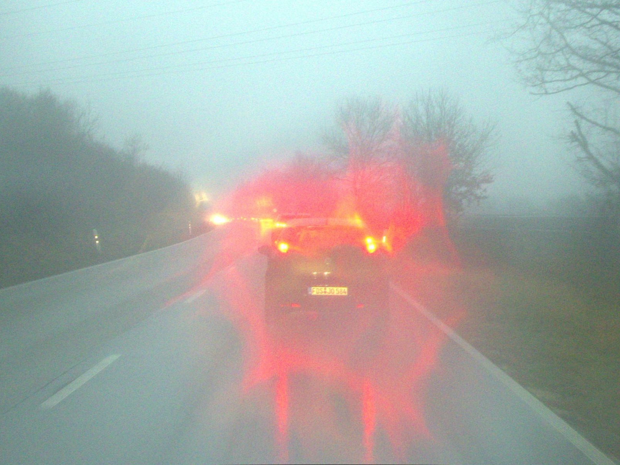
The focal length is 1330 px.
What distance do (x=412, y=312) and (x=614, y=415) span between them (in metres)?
6.61

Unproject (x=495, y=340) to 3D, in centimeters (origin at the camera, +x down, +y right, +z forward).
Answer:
(131, 227, 1619)

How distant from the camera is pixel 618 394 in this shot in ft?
36.4

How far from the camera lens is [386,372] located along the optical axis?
16.4m

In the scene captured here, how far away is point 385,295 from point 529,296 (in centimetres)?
689

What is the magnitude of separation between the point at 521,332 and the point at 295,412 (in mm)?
3008

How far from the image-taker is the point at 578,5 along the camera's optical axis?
113 ft

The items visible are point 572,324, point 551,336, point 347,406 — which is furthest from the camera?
point 572,324

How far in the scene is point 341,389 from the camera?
16.6 metres

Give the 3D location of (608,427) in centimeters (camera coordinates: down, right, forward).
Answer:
(143, 221, 980)

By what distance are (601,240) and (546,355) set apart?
16.8m

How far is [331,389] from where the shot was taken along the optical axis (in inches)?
653

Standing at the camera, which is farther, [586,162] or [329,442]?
[586,162]

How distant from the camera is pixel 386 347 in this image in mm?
16730

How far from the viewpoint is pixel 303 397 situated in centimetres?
1656

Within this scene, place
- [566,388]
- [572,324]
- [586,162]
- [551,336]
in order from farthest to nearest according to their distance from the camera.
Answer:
[586,162] → [572,324] → [551,336] → [566,388]

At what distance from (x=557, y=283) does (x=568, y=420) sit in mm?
18525

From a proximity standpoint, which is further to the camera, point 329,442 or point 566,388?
point 329,442

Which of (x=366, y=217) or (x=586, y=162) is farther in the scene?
(x=586, y=162)

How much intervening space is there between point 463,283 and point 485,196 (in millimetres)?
39318

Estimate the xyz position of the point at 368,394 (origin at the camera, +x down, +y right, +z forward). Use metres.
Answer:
(2.01, 0.73, 16.59)

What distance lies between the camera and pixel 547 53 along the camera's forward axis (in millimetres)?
33140

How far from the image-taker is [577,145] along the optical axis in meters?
35.2
